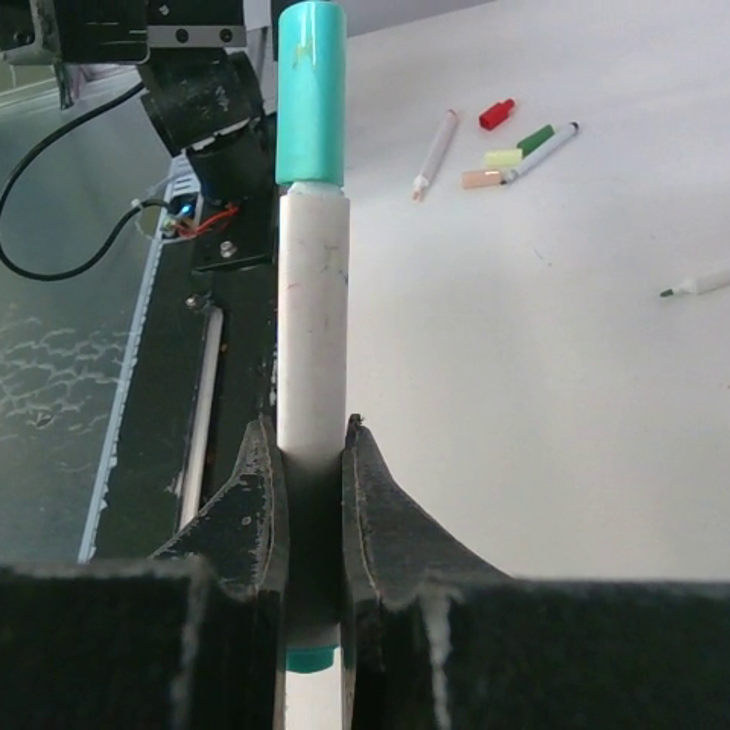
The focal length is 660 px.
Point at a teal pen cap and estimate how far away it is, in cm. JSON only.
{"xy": [312, 93], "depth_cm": 11.0}
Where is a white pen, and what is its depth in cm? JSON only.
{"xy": [312, 318], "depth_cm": 11.7}
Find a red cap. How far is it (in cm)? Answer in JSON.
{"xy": [498, 113], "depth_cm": 56.6}
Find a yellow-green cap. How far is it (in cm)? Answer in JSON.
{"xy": [507, 155], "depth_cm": 53.1}
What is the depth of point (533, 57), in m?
0.614
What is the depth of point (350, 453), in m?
0.120
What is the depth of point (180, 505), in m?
0.424
